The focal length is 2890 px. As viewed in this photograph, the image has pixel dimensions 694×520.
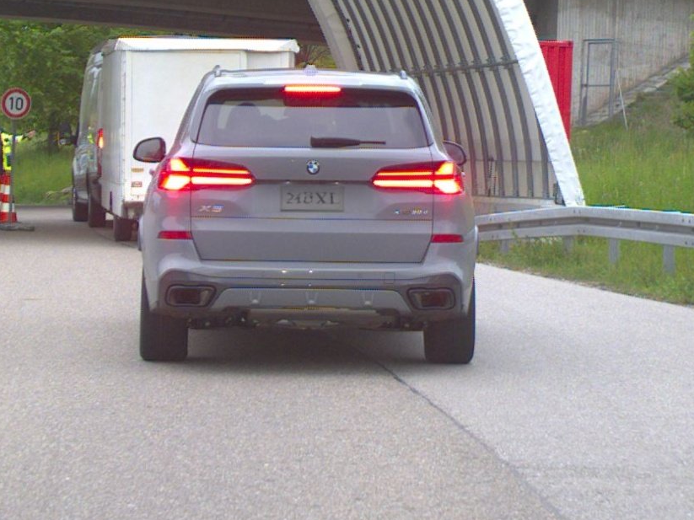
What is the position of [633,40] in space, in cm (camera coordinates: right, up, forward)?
(660, 503, 6639)

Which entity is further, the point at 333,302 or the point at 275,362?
the point at 275,362

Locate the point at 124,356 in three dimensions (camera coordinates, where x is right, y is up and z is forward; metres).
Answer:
(-1.38, -0.59, 17.97)

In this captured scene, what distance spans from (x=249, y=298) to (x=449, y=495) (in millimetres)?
4578

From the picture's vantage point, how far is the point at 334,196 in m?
16.0

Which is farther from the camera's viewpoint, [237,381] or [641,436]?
[237,381]

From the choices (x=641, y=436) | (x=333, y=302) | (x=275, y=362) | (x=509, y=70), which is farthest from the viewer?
(x=509, y=70)

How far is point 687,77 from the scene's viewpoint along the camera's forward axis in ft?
220

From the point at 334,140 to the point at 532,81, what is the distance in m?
22.2

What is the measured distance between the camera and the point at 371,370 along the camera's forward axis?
17083mm

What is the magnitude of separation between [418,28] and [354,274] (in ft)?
89.6

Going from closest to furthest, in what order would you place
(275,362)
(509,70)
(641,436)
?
(641,436), (275,362), (509,70)

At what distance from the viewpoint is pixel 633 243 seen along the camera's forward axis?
3073 cm

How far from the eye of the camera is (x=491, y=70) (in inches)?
1553

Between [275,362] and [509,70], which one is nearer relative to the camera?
[275,362]

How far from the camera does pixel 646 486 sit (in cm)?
1195

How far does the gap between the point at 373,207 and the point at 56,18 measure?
181 feet

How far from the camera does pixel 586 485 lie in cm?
1196

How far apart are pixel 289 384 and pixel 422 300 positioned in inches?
35.7

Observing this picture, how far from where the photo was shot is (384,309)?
52.3ft

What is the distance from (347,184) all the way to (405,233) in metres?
0.42

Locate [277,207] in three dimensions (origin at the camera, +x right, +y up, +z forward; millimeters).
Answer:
(-387, 288, 15995)

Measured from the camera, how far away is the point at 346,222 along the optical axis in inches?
628
